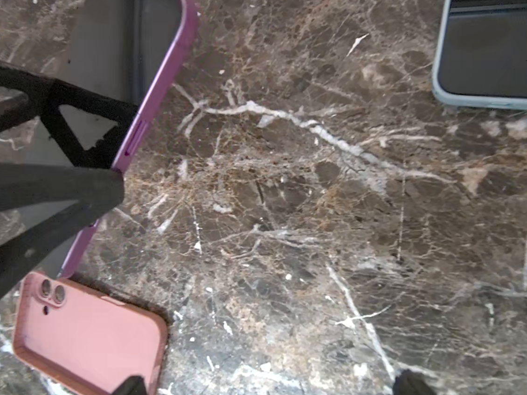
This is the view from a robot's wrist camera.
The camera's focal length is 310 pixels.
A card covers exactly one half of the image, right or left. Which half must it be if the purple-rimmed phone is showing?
right

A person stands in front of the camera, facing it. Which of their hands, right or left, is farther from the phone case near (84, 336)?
left

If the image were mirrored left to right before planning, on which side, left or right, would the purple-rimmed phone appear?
right

